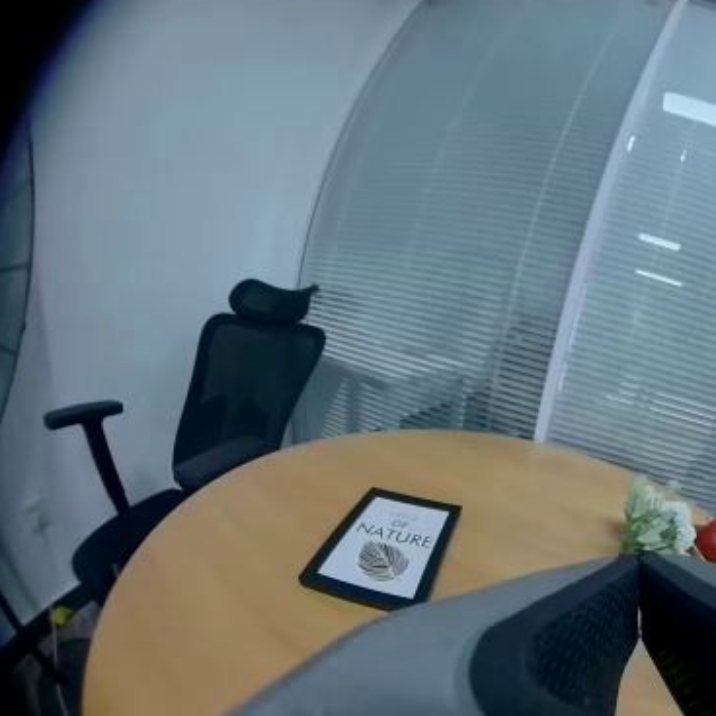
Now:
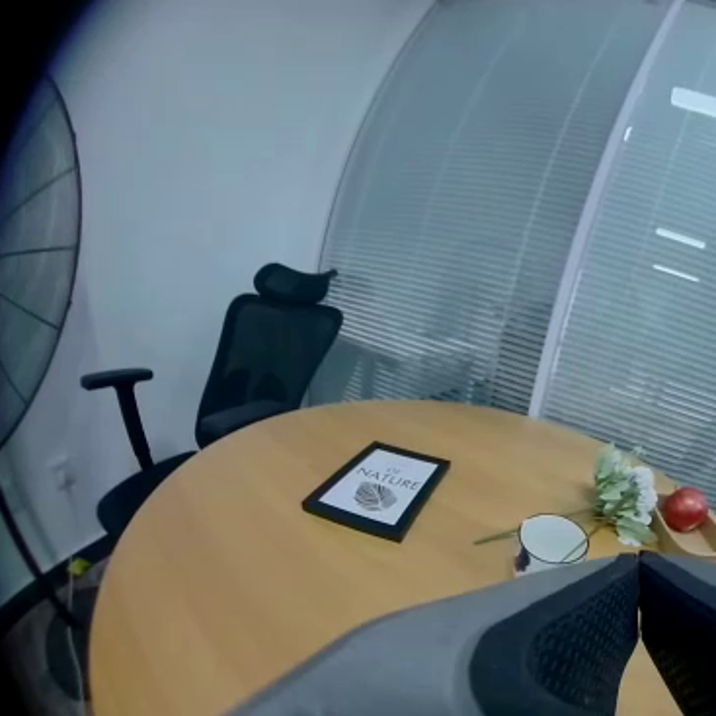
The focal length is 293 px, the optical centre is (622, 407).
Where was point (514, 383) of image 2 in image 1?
[513, 404]
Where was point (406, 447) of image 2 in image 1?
[410, 493]
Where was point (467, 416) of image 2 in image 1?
[472, 448]
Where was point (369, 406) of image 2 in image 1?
[362, 442]
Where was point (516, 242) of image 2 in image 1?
[512, 253]
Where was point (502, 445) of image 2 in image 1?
[512, 478]
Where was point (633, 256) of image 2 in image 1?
[639, 267]
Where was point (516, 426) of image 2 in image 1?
[525, 456]
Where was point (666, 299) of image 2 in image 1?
[674, 312]
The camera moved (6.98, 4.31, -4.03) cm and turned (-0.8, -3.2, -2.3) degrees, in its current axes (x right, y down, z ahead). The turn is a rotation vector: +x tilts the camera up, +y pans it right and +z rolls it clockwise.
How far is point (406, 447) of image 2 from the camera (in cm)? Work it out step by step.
In image 1: (410, 493)
Lens distortion: too large to triangulate
Depth by eye ≈ 48.1 cm
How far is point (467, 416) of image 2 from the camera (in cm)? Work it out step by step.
In image 1: (472, 448)
Lens distortion: too large to triangulate
Depth by eye ≈ 69.3 cm
